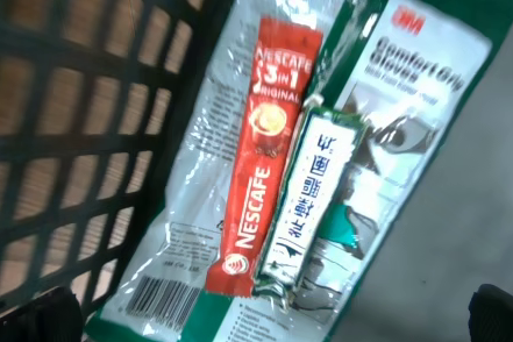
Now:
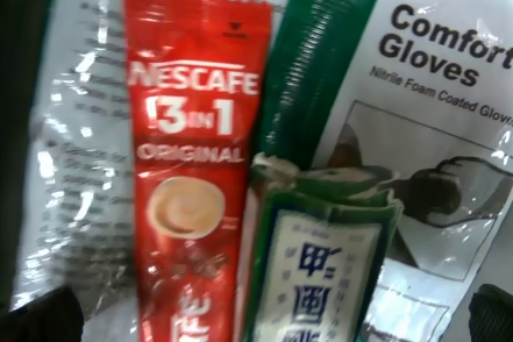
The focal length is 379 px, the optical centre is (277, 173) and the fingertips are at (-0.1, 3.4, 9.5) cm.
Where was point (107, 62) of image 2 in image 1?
[246, 49]
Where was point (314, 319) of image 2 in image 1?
[320, 173]
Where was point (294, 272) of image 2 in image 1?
[315, 147]
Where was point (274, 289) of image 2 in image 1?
[304, 153]
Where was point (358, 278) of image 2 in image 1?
[344, 156]
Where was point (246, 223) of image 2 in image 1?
[295, 129]
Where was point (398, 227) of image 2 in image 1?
[369, 144]
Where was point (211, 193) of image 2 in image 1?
[281, 114]
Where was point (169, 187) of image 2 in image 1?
[263, 107]
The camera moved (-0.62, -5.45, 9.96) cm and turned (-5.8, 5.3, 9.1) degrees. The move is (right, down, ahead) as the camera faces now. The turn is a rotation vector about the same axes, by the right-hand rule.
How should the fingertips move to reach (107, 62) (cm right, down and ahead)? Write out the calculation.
In image 1: (246, 49)
Lens distortion: small
Corrected for the turn = (246, 49) rotated by (5.8, -5.3, -9.1) degrees = (185, 13)
Shift in x = 185 - 107 = 78 px
Pixels from centre = 185 - 277 = -92 px
Depth = (focal length × move right - pixels from centre × move ahead) / shift = (379 × (-0.62) - (-92) × 9.96) / 78 = (-234.98 - (-916.32)) / 78 = 681.34 / 78 = 8.7 cm
Right of the camera = (x - centre x) × depth / focal length = (107 - 277) × 8.7 / 379 = -3.9 cm
Down from the camera = (y - centre y) × depth / focal length = (62 - 173) × 8.7 / 379 = -2.5 cm
Offset = (right, down, depth) - fingertips = (-3.9, -2.5, 8.7) - (-0.1, 3.4, 9.5) = (-3.8, -5.9, -0.8) cm
Between the fingers? no
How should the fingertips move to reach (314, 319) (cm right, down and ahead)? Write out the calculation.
In image 1: (320, 173)
Lens distortion: small
Corrected for the turn = (320, 173) rotated by (5.8, -5.3, -9.1) degrees = (281, 131)
Shift in y = 131 - 319 = -188 px
Pixels from centre = 131 - 173 = -42 px
Depth = (focal length × move down - pixels from centre × move ahead) / shift = (379 × (-5.45) - (-42) × 9.96) / (-188) = (-2065.55 - (-418.32)) / (-188) = -1647.23 / (-188) = 8.8 cm
Right of the camera = (x - centre x) × depth / focal length = (314 - 277) × 8.8 / 379 = 0.9 cm
Down from the camera = (y - centre y) × depth / focal length = (319 - 173) × 8.8 / 379 = 3.4 cm
Offset = (right, down, depth) - fingertips = (0.9, 3.4, 8.8) - (-0.1, 3.4, 9.5) = (1.0, 0.0, -0.7) cm
Between the fingers? yes
